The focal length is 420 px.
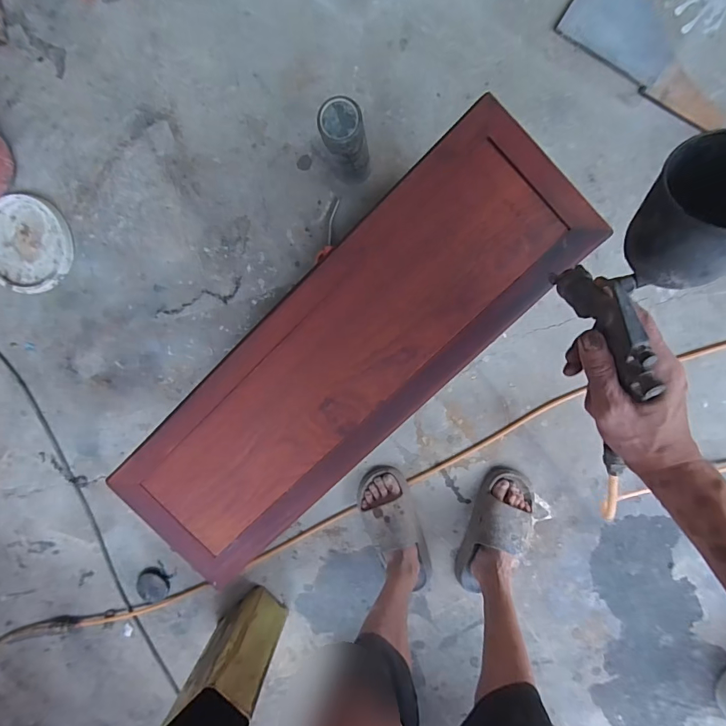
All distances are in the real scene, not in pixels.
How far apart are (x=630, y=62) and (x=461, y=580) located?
1052mm

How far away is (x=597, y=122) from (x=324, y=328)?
2.209 ft

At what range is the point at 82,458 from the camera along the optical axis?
3.038 feet

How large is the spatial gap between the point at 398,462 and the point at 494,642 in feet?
1.150

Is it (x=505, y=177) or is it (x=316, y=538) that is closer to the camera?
(x=505, y=177)

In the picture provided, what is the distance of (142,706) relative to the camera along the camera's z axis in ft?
3.292

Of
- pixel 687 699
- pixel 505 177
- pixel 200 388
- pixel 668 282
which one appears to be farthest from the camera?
pixel 687 699

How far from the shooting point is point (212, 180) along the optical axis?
830 mm

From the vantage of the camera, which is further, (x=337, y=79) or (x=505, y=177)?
(x=337, y=79)

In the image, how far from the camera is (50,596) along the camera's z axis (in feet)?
3.229

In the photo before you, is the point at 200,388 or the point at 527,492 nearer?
the point at 200,388

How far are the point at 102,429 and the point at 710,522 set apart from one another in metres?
1.039

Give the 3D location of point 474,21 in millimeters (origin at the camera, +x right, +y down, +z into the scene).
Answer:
(203, -623, 757)

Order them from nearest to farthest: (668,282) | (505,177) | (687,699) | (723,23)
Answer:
(668,282)
(505,177)
(723,23)
(687,699)

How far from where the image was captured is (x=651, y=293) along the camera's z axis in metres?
0.803

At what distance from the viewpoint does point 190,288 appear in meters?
0.864

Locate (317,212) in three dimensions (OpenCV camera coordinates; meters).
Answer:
(-0.091, -0.300, 0.830)

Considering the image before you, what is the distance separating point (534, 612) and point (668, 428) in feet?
2.571

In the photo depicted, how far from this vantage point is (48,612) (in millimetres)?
997

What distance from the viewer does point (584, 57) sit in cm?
75.4

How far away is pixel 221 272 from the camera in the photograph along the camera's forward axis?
33.94 inches

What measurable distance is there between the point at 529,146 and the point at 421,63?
1.411 ft

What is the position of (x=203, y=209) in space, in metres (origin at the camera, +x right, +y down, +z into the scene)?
(-0.322, -0.310, 0.840)
